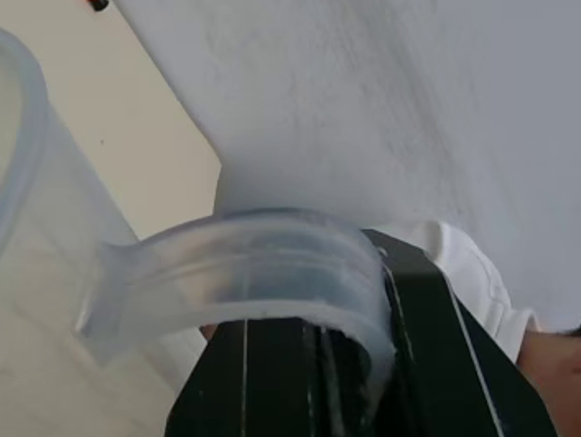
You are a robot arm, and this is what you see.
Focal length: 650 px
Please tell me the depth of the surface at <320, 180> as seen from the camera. around 83.3 centimetres
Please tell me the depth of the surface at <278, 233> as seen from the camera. around 7.4 centimetres
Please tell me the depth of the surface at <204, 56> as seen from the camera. around 72.8 centimetres
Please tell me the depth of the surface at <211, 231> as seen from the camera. around 7.5 centimetres
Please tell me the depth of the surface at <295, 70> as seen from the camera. around 73.9 centimetres
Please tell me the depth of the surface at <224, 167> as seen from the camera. around 81.7 centimetres
